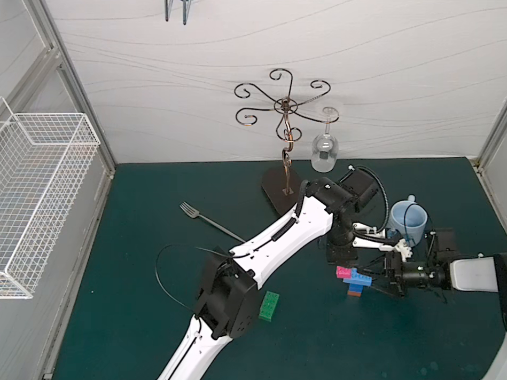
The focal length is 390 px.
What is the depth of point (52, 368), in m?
0.848
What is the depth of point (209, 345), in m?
0.606
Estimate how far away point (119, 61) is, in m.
1.013
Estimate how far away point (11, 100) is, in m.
0.795
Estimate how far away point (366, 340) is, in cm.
89.8
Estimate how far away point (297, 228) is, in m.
0.627
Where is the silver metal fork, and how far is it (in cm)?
(189, 210), 113.3 cm
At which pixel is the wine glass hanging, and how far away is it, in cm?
(325, 151), 99.6 cm
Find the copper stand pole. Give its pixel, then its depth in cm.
(286, 108), 91.6 cm
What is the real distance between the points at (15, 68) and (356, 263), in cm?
82.2
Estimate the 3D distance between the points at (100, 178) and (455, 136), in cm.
110.4
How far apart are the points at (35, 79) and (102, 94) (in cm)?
22.2
